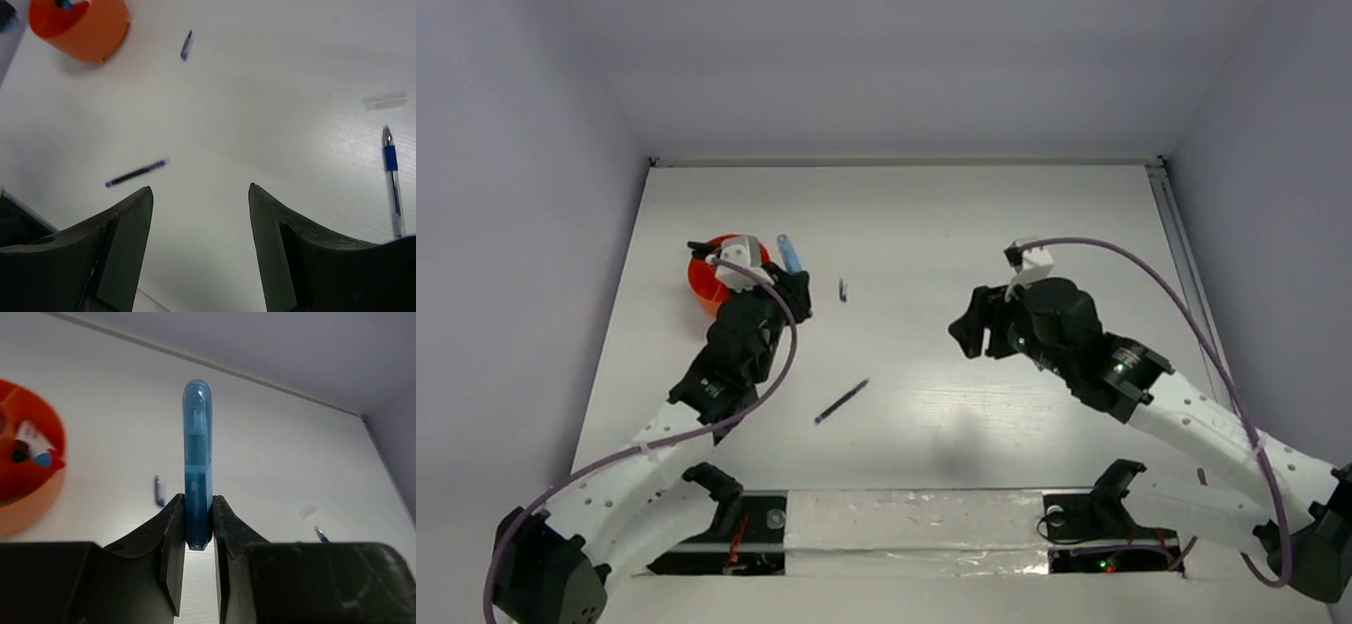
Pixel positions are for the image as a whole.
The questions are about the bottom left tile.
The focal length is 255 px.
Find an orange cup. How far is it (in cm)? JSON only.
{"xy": [29, 503], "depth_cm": 22.6}
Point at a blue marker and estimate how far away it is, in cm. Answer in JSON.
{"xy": [197, 429], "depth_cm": 11.6}
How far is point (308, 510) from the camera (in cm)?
49.5
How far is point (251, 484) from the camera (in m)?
0.462
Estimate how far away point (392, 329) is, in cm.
58.5
